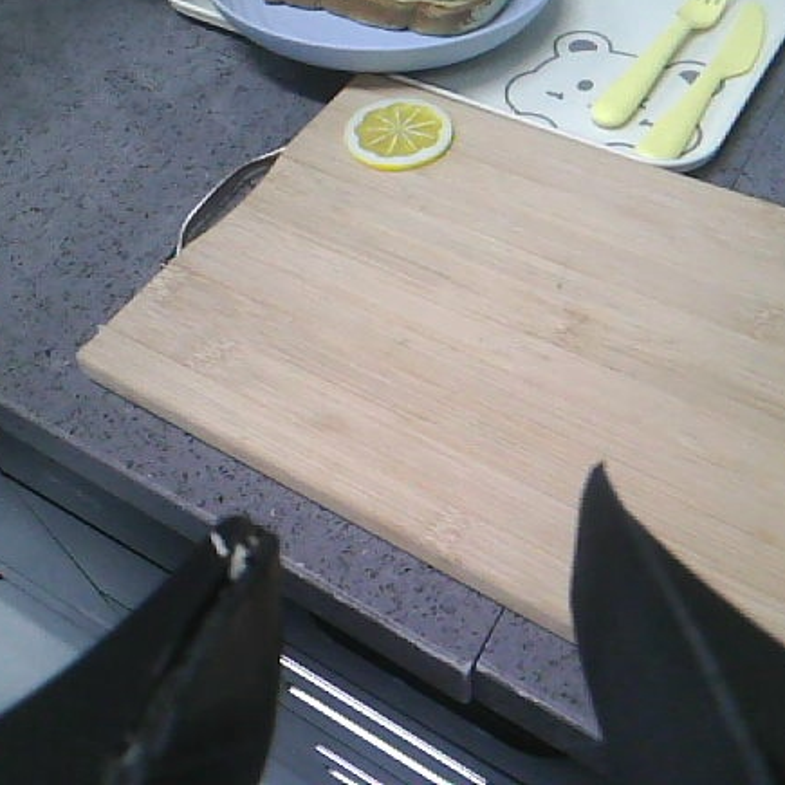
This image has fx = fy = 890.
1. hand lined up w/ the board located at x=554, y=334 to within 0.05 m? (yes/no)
no
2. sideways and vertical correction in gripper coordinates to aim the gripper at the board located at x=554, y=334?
0.062 m to the right, 0.067 m down
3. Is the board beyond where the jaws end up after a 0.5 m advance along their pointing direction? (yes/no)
no
